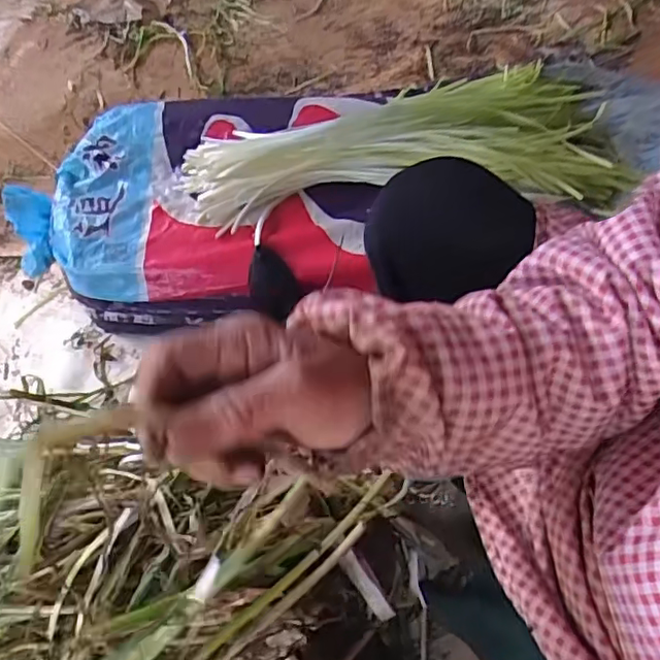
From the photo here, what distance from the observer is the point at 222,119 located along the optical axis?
2.840ft

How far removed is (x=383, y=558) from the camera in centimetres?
52.2

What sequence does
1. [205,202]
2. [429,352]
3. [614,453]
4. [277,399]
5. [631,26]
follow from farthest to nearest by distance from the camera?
[631,26] → [205,202] → [614,453] → [429,352] → [277,399]

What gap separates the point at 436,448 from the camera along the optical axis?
292mm

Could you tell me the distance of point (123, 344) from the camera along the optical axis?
860mm

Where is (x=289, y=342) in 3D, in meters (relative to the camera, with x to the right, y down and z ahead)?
(-0.018, 0.006, 0.267)

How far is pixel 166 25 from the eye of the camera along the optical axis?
1.306m

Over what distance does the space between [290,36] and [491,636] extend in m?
1.213

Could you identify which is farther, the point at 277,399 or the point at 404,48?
the point at 404,48

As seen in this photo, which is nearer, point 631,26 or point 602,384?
point 602,384

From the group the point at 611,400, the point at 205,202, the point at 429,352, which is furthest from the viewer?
the point at 205,202

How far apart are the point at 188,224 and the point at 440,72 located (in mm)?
700

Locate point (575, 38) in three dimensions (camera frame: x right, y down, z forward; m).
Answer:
(0.495, -0.587, 1.217)

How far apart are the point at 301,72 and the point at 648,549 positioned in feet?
3.903

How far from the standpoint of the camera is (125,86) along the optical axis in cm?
124.3

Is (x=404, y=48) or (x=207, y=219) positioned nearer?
(x=207, y=219)

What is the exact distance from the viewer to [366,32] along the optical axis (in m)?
1.316

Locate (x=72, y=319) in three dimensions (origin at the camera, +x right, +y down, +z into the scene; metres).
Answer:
(-0.386, -0.016, 0.906)

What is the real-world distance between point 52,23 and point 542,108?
1098 mm

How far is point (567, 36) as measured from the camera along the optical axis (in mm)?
1227

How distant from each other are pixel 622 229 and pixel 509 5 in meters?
1.183

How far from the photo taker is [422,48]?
124.0 centimetres

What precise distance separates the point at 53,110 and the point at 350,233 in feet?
2.608
